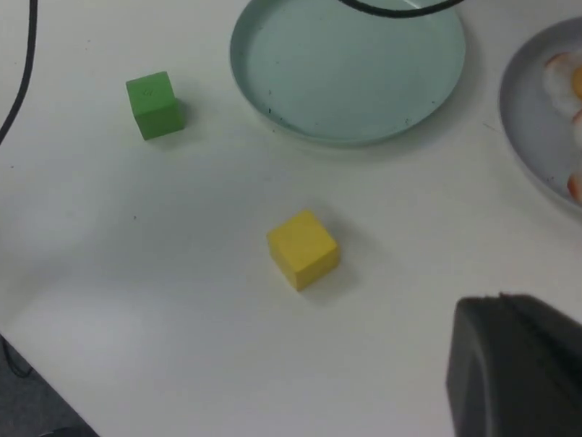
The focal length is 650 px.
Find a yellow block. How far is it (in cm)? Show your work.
Pixel: (301, 244)
Edges: (286, 223), (321, 276)
Size in pixels = √((321 − 286)² + (276 − 223)²) = 64 px
Physical size ≈ 4.4 cm
Distance from the camera = focal length × physical size / size in pixels = 650 × 4.4 / 64 = 44.7 cm
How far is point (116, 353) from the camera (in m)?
0.45
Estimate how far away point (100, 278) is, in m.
0.48
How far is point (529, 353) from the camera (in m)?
0.09
